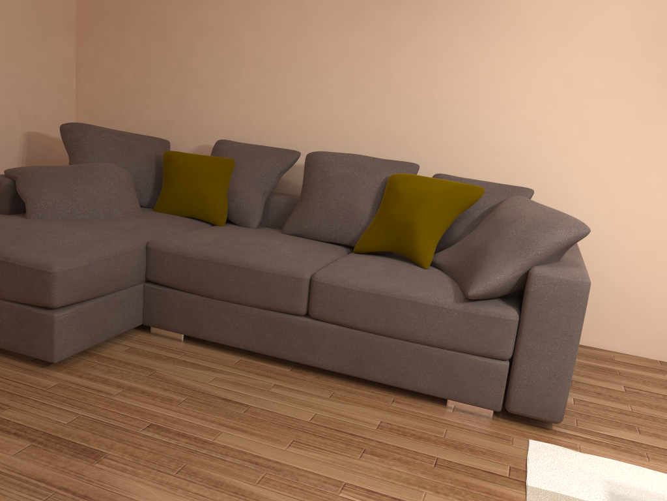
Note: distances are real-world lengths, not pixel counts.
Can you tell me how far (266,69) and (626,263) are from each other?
9.41 feet

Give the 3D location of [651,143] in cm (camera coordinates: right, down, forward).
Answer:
(197, -66, 359)

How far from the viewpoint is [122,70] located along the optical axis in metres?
4.78

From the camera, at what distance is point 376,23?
13.2 feet

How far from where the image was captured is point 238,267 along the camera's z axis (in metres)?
3.04

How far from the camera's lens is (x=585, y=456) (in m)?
2.49

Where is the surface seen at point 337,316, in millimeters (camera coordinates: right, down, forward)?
(18, 332, 2903)

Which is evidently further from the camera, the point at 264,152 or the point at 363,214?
the point at 264,152

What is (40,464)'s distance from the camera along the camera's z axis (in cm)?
207

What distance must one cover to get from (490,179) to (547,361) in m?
1.67

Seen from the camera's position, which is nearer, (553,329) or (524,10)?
(553,329)

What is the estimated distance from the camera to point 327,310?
2.92 metres

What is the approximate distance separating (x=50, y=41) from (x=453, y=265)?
3.77 metres

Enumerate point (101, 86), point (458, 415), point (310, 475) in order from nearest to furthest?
point (310, 475) < point (458, 415) < point (101, 86)

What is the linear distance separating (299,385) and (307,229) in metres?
1.11

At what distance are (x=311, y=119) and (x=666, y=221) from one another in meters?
2.48

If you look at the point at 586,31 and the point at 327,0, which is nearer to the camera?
the point at 586,31

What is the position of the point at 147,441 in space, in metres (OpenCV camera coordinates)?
(-0.73, 0.75, 2.28)

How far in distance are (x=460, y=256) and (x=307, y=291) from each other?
81 cm

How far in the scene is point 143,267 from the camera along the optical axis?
10.6 ft

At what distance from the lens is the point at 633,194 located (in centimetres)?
367

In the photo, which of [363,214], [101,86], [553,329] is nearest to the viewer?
[553,329]

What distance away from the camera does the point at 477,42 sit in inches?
151
